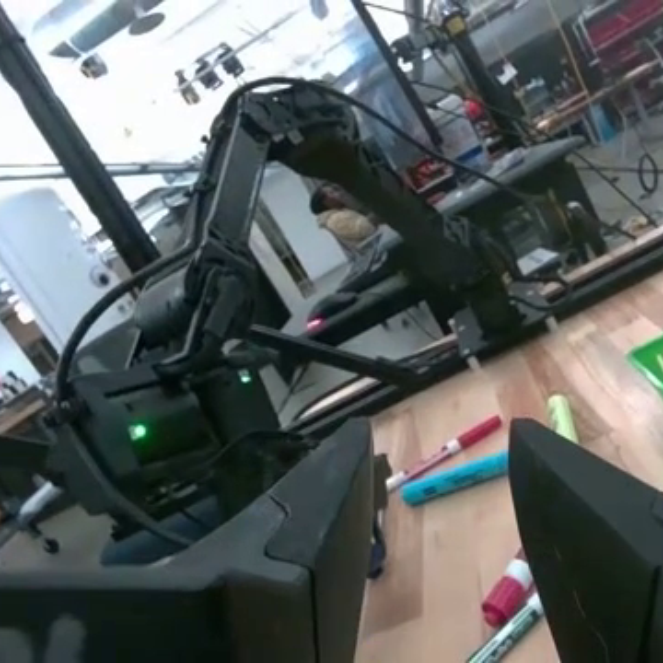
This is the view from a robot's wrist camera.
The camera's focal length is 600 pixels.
required lateral move for the green marker @ (558, 404)	right
the green marker @ (558, 404) offset from the fingertips along pointing direction (centimetres)	36.8
